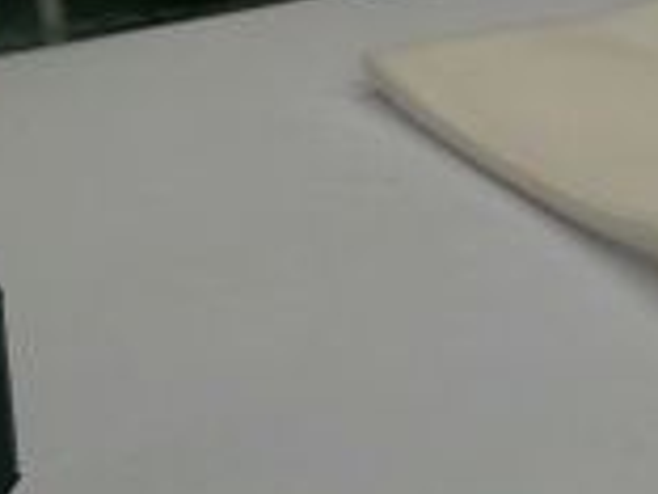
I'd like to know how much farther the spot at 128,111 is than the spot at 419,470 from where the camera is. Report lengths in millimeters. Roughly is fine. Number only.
138

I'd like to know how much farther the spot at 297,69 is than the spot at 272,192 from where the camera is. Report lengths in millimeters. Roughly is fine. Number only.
74

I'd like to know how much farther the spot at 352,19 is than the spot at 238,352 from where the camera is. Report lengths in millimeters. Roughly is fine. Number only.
184

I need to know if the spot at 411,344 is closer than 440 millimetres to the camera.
Yes.

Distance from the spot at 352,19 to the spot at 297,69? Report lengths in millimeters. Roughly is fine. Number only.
61

